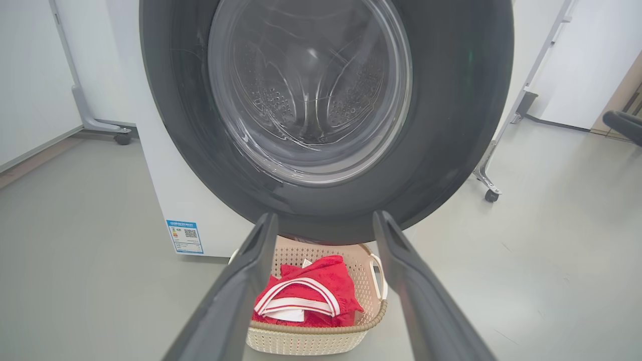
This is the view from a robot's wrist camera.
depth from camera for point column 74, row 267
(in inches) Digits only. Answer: 18.3
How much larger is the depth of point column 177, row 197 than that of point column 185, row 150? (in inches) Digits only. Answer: 3.7
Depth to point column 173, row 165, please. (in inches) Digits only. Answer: 18.5
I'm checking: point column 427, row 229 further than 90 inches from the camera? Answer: No
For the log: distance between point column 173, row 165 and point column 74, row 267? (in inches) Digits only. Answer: 11.5
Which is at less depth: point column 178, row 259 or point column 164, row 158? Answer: point column 164, row 158
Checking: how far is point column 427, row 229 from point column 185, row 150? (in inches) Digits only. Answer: 34.8
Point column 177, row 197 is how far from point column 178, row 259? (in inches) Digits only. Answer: 6.0
